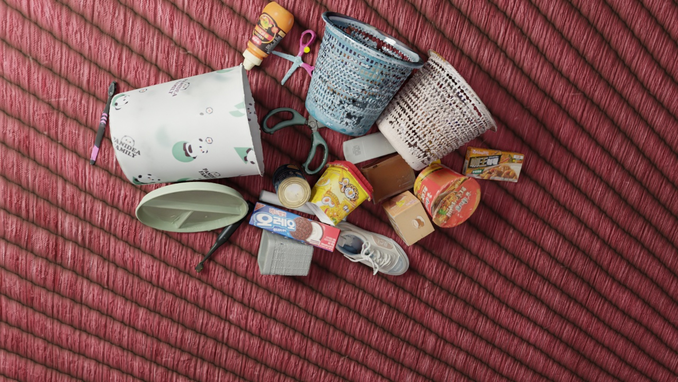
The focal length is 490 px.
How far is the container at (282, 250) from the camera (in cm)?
116.2
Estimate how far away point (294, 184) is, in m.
1.061
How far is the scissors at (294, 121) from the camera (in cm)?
110.5
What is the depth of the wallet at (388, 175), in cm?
119.0
